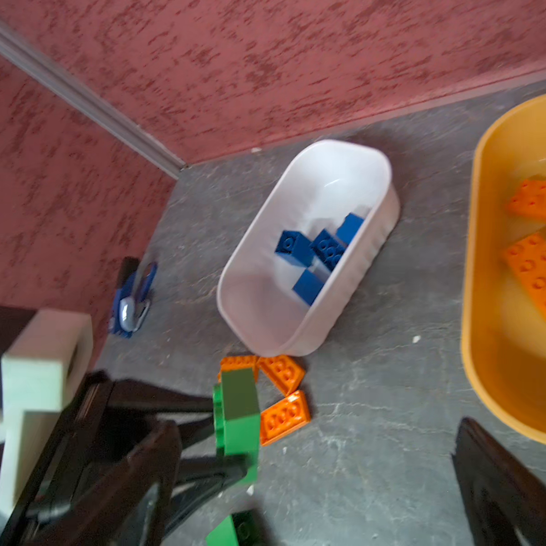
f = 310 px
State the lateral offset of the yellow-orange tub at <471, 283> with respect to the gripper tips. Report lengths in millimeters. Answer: Right by 121 mm.
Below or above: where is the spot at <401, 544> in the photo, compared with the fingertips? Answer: Below.
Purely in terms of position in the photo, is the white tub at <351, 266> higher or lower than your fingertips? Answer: Higher.
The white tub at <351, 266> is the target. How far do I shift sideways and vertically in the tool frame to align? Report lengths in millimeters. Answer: Right by 45 mm / down by 58 mm.
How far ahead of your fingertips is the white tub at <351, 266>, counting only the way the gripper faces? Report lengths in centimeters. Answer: 22.3 cm.
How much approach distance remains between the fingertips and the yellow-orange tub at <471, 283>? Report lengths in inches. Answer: 5.3 in.
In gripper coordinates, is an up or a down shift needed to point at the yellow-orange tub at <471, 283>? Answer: Down.
